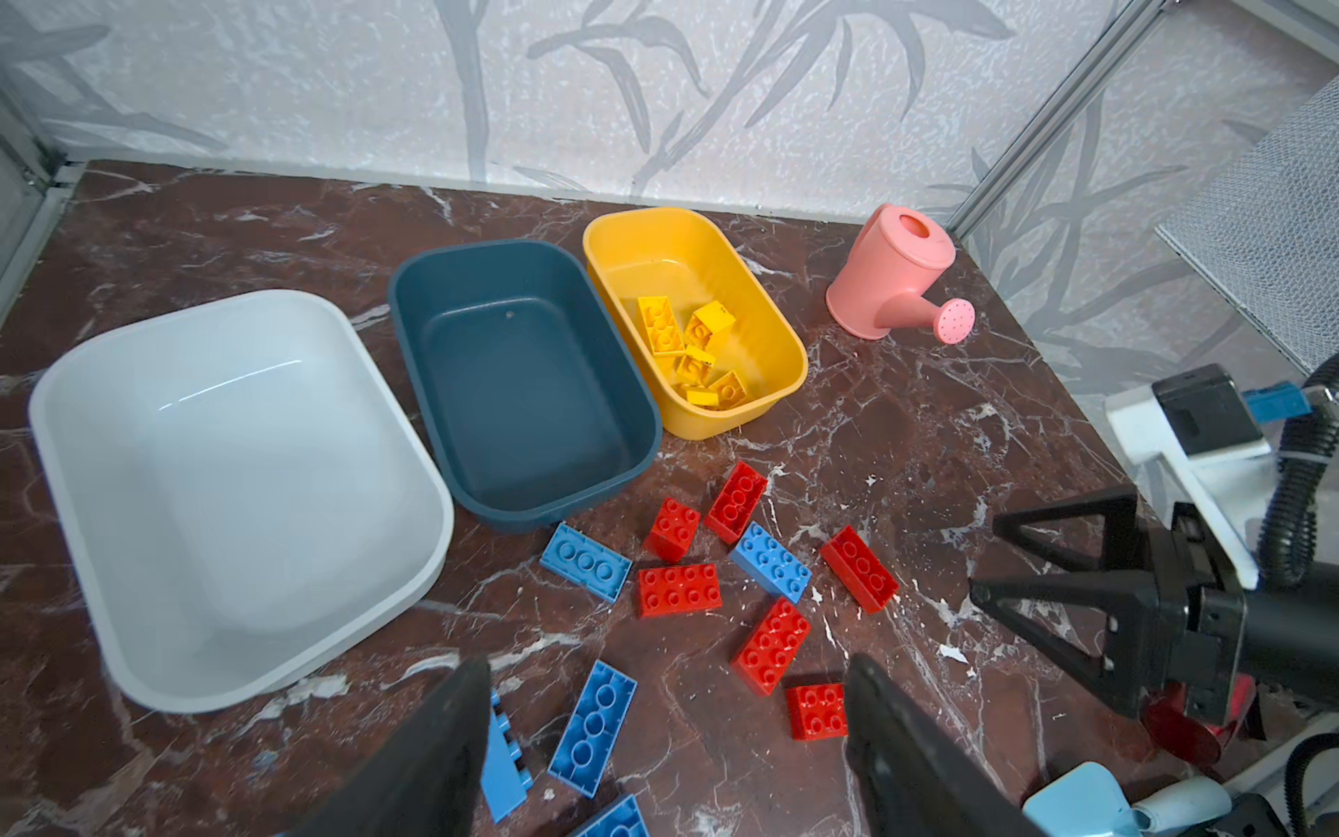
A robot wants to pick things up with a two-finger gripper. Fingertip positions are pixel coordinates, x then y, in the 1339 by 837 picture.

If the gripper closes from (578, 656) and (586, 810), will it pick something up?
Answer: Yes

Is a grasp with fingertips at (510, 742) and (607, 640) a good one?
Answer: No

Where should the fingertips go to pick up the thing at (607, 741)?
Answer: [[557, 706], [626, 746]]

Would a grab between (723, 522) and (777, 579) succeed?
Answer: No

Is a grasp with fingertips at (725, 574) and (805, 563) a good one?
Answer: Yes

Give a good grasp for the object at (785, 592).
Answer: [[736, 585], [761, 520]]

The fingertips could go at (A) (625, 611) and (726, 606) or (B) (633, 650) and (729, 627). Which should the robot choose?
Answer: A

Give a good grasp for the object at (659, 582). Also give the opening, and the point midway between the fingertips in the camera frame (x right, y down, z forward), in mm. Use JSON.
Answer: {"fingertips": [[621, 600], [725, 585]], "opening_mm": 87, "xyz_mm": [7, 130, 370]}

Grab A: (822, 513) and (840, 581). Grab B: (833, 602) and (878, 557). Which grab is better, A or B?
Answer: B

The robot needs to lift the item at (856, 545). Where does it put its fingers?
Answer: [[822, 594], [882, 555]]

